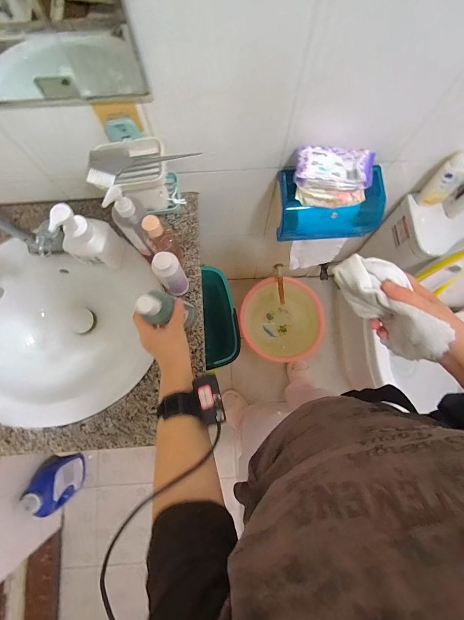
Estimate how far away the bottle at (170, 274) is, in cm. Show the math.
Edges: (158, 252), (184, 295)
True size ≈ 10.3 cm
Size in the image = √((184 - 158)² + (295 - 252)²) = 50 px
Focal length ≈ 300 px
Distance = focal length × true size / size in the image = 300 × 10.3 / 50 = 61.8 cm
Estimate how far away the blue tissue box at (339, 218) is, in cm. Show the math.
Edges: (281, 205), (386, 201)
True size ≈ 24.6 cm
Size in the image = √((386 - 281)² + (205 - 201)²) = 105 px
Distance = focal length × true size / size in the image = 300 × 24.6 / 105 = 70.3 cm
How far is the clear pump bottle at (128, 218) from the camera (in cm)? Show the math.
Edges: (105, 194), (154, 253)
True size ≈ 15.6 cm
Size in the image = √((154 - 105)² + (253 - 194)²) = 77 px
Distance = focal length × true size / size in the image = 300 × 15.6 / 77 = 60.8 cm
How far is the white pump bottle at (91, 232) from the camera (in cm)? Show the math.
Edges: (49, 220), (123, 255)
True size ≈ 16.3 cm
Size in the image = √((123 - 49)² + (255 - 220)²) = 82 px
Distance = focal length × true size / size in the image = 300 × 16.3 / 82 = 59.6 cm
